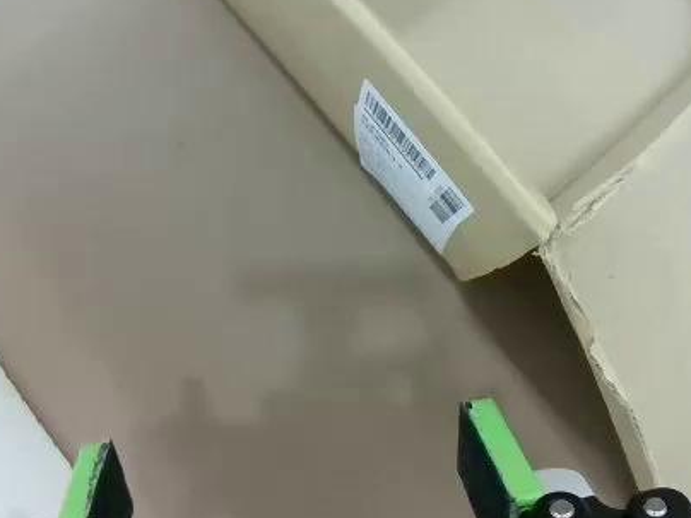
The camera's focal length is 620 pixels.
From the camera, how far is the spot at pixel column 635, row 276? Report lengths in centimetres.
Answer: 26.6 cm
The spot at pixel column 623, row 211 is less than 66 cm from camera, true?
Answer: yes
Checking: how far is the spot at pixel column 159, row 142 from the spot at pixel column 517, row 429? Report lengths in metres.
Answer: 0.206 m
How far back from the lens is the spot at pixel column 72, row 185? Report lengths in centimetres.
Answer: 27.1 cm
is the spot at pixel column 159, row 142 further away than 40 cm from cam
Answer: no
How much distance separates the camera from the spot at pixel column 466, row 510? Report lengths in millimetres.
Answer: 256 mm
